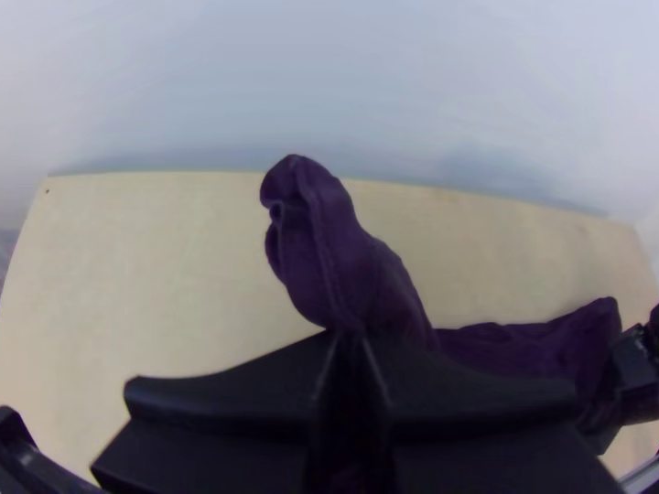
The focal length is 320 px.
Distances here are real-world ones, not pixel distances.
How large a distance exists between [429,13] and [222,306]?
35.1 cm

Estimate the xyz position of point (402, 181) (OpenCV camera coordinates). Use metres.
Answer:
(0.106, -0.097, 0.449)

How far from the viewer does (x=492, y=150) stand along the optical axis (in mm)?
406

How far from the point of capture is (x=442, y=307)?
0.32 m

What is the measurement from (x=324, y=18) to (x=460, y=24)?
13.9 cm

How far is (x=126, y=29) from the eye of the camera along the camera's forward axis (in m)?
0.21

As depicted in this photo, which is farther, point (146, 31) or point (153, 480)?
point (146, 31)

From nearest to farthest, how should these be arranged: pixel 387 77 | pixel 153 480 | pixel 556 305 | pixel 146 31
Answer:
pixel 153 480 → pixel 146 31 → pixel 387 77 → pixel 556 305

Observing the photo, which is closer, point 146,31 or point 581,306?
point 146,31

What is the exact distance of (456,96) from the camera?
32.8cm

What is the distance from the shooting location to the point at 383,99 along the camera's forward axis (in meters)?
0.33

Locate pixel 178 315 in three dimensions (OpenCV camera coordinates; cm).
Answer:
(-14.5, 6.4, 27.2)

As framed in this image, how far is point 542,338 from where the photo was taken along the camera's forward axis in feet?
0.98

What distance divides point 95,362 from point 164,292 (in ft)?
0.35

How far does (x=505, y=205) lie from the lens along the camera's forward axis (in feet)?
1.40

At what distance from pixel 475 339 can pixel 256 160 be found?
335 mm

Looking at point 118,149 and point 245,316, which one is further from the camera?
point 118,149

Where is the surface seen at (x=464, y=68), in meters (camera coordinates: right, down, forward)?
(0.149, -0.204, 0.292)

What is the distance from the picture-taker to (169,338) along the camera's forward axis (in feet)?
0.85

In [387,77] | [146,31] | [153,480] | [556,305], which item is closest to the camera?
[153,480]

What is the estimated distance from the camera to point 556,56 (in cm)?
25.8

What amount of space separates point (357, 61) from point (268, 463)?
1.109 ft

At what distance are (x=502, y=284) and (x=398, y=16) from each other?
1.082 ft
